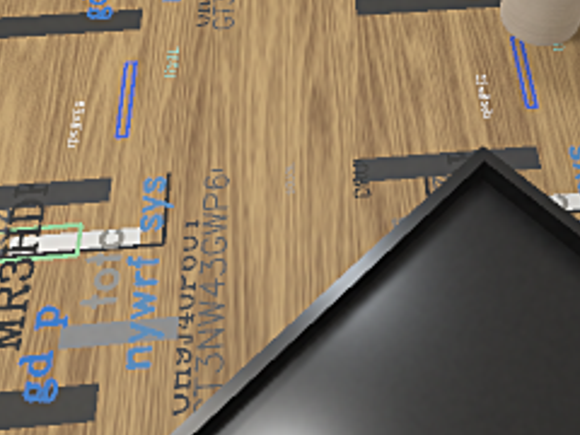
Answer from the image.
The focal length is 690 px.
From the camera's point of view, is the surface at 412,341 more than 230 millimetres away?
Yep.
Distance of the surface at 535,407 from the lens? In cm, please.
28.7 centimetres.
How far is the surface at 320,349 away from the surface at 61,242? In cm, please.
13.8 centimetres.
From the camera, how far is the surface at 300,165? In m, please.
0.359 metres.
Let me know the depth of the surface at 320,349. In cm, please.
31.2 centimetres.
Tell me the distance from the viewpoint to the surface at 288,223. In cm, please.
34.5 centimetres.
